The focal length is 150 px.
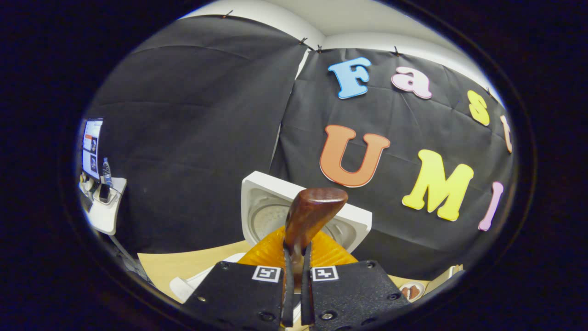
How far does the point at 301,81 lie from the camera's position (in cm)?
73.5

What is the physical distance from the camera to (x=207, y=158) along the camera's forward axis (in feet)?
2.595

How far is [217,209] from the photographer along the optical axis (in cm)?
82.7

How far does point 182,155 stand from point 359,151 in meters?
1.011

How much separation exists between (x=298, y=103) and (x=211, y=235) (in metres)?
1.182

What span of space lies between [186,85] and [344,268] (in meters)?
1.096

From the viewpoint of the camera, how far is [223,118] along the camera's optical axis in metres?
0.748

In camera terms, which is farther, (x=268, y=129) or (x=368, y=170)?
(x=268, y=129)

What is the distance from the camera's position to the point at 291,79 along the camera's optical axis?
2.384ft

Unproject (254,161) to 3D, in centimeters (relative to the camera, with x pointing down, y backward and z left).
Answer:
(-4.1, -76.7, 22.0)

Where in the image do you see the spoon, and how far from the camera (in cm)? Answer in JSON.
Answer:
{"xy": [313, 211], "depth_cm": 7.7}

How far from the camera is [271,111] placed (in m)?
0.724

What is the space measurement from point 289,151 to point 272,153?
9.1 centimetres

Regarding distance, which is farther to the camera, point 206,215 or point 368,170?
point 206,215

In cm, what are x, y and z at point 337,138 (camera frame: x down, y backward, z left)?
(-16.6, -68.4, -20.2)

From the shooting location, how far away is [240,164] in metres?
0.775

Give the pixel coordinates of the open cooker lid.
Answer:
[275, 207]

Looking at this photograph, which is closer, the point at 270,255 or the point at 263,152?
the point at 270,255

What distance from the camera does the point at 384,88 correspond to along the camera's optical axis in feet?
1.914
